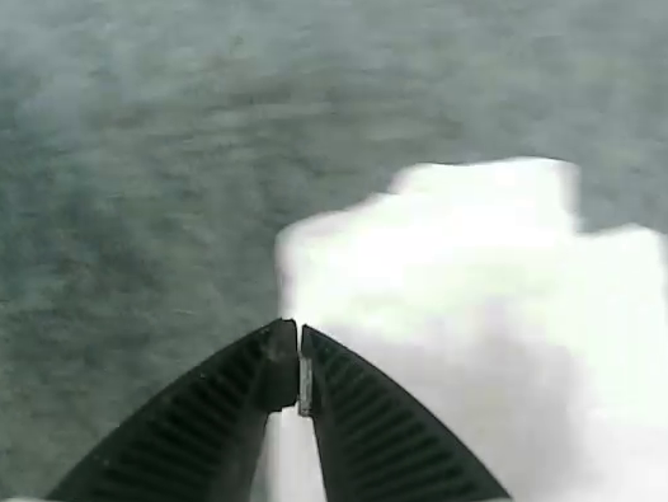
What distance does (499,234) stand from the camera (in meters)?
0.197

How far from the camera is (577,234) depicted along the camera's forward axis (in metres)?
0.203

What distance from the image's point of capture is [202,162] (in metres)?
0.176

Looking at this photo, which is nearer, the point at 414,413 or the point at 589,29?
the point at 414,413

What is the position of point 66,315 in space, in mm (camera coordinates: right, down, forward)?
(-80, 19, 172)

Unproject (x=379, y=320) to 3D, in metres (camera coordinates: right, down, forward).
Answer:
(0.015, 0.023, 0.192)

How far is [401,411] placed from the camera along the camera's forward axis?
103 mm

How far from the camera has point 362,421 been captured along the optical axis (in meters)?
0.102

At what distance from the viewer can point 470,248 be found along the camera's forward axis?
0.196 m

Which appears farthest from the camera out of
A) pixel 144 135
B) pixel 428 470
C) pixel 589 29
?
pixel 589 29

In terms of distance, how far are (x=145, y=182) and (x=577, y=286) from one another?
0.151m

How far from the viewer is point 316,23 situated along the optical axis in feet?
0.585

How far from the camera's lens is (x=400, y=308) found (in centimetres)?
19.3

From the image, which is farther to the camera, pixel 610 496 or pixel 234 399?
pixel 610 496

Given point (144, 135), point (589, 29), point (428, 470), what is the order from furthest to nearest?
point (589, 29) > point (144, 135) > point (428, 470)

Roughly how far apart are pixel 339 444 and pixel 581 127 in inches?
6.04

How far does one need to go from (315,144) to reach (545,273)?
93 mm

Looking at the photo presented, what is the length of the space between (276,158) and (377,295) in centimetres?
5.6

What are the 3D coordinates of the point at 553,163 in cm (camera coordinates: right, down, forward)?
(7.6, -3.0, 19.9)

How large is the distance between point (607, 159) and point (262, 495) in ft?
0.541

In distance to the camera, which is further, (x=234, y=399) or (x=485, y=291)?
(x=485, y=291)

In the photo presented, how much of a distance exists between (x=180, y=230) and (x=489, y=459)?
133 millimetres

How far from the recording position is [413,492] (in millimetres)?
84
